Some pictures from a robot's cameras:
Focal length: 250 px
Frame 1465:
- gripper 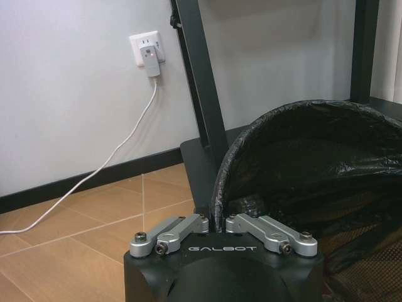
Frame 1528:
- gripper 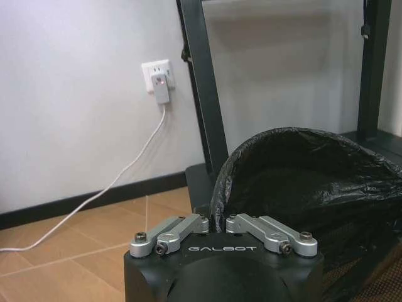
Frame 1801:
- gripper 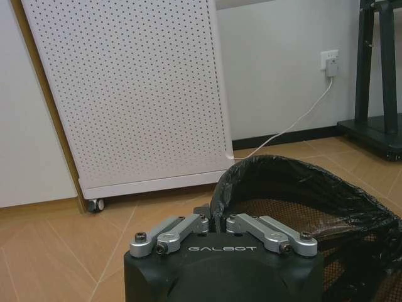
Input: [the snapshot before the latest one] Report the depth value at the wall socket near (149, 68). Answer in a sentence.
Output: Judging by eye, the wall socket near (149, 68) is 28.9 in from the camera.
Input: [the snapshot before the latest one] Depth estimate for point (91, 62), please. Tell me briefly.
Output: The camera depth at point (91, 62) is 27.8 in.
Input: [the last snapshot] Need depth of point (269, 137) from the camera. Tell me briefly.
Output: Judging by eye, point (269, 137) is 52.1 in from the camera.
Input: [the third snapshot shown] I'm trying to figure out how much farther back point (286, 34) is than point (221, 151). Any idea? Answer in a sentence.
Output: With point (221, 151) set to zero depth, point (286, 34) sits at 13.0 in.
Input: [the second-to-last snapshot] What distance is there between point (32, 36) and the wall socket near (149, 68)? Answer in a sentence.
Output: Taking depth into account, point (32, 36) and the wall socket near (149, 68) are 12.4 in apart.
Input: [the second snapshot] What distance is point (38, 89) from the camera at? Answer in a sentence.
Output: From where the picture was taken, point (38, 89) is about 27.8 in away.
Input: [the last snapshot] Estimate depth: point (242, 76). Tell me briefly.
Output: The distance from the camera to point (242, 76) is 48.3 in.
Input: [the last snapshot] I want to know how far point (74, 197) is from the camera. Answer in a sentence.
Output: Relative to the camera, point (74, 197) sits at a depth of 35.4 in.
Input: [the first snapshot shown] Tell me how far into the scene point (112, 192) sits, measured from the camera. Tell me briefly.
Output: Point (112, 192) has a depth from the camera of 32.0 in.
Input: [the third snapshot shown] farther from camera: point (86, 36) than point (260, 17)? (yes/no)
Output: no
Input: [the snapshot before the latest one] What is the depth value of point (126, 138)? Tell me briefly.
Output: The image puts point (126, 138) at a depth of 31.7 in.
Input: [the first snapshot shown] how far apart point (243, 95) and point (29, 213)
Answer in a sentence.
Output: The segment joining point (243, 95) and point (29, 213) has a length of 31.6 in.
